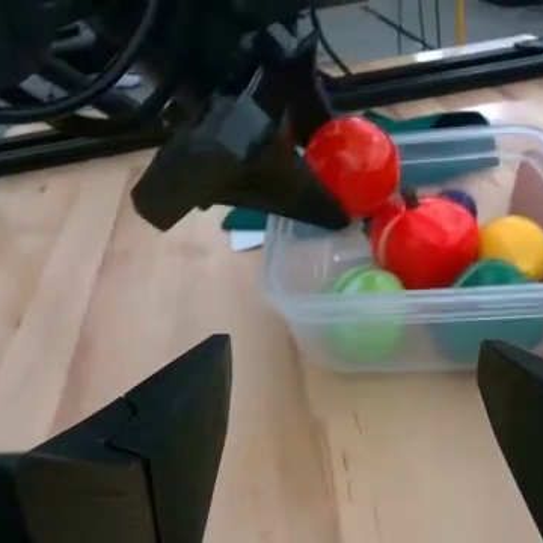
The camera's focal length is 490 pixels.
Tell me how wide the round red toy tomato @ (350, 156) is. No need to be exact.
Somewhere near 4 centimetres.

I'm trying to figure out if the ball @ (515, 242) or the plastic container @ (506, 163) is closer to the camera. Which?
Closer: the ball

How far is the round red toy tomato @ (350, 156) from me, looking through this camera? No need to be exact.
The depth is 25 centimetres.

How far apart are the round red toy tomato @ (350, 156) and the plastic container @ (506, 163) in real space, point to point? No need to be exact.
About 15 centimetres.

